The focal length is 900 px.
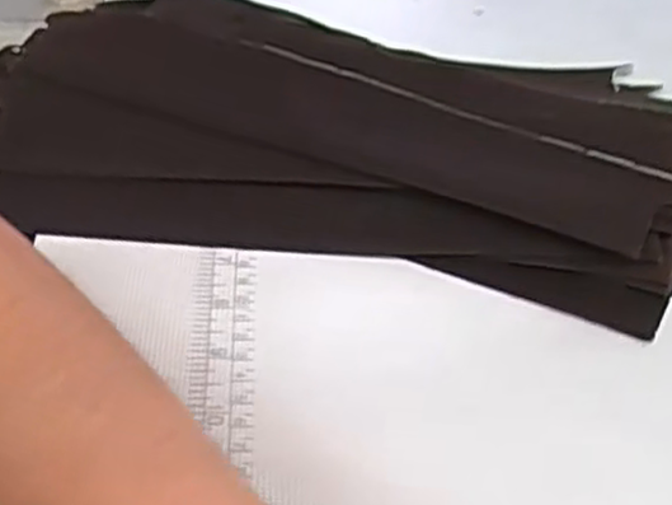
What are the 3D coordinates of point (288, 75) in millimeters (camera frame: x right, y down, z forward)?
(-21, -78, 403)

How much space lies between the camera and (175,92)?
396mm

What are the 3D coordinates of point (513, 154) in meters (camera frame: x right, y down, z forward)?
(0.071, -0.039, 0.366)

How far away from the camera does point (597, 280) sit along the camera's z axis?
33.7 centimetres

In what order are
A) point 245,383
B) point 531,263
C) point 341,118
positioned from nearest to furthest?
point 245,383
point 531,263
point 341,118

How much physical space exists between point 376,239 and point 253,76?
0.329ft

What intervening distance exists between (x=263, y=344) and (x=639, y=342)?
0.442 ft

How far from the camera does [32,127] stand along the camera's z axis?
1.327 ft

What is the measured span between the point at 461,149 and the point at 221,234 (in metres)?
0.10

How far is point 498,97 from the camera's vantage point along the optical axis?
1.335 feet

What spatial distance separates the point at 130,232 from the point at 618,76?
10.61 inches

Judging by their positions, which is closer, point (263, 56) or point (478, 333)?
point (478, 333)

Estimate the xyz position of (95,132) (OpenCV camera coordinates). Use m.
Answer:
(-0.105, -0.052, 0.396)

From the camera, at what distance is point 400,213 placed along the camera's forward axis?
362mm

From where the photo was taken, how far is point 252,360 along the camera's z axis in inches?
12.29

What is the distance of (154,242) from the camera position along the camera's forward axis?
14.10 inches

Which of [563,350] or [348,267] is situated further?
[348,267]

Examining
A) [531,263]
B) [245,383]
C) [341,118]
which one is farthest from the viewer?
[341,118]

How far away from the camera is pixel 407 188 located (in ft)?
1.21

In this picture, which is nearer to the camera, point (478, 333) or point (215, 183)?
point (478, 333)

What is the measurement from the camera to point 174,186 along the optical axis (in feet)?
1.23

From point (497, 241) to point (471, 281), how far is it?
18 millimetres

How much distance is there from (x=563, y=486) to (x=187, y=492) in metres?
0.13
